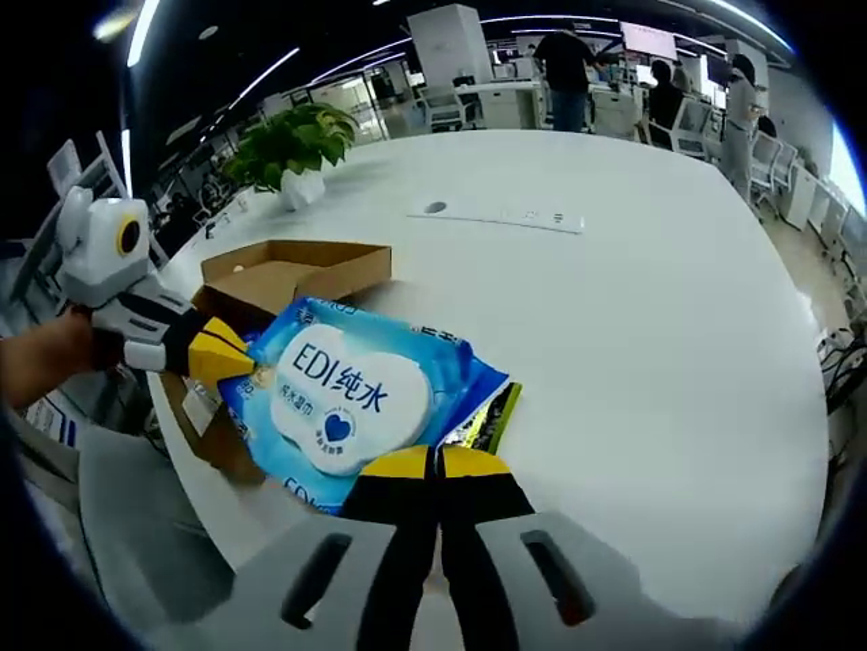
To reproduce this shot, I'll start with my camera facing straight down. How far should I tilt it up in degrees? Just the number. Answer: 42
